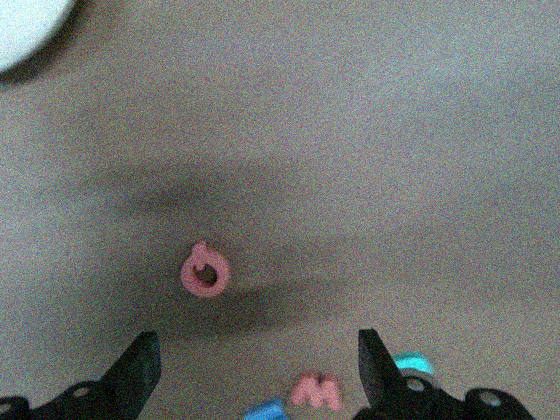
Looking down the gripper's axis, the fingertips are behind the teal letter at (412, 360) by 0.064 meters.
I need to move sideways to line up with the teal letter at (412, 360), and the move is 0.103 meters to the right.
